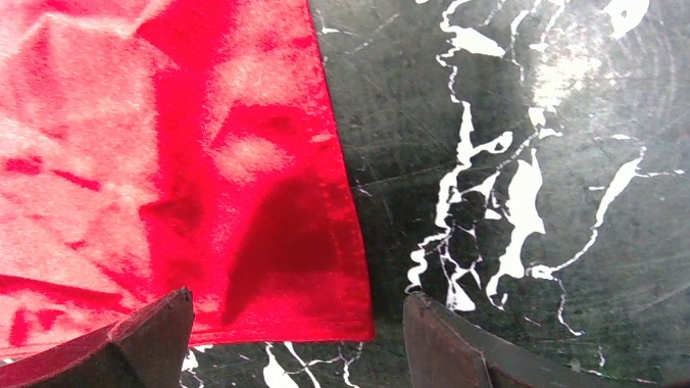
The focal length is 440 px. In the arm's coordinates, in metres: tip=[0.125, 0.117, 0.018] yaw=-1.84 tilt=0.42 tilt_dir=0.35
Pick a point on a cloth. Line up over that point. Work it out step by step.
Cloth: pixel (113, 173)
Where the gripper would land: (302, 283)
Error right in the picture ≈ -0.066 m
Error up in the picture ≈ 0.036 m
Picture right, in the arm's axes = (cos(yaw), sin(yaw)) = (cos(-1.84), sin(-1.84)) = (-0.266, -0.964)
Picture up, in the arm's axes = (-sin(yaw), cos(yaw)) = (0.964, -0.266)
Move = error right × picture right + error up × picture up = -0.066 × (-0.266, -0.964) + 0.036 × (0.964, -0.266) = (0.052, 0.054) m
New position = tip + move = (0.125, 0.117) + (0.052, 0.054) = (0.177, 0.171) m
Length of the move = √(0.052² + 0.054²) = 0.075 m
Lined up before moving (within 0.02 m)? 0.075 ≥ 0.02, so no
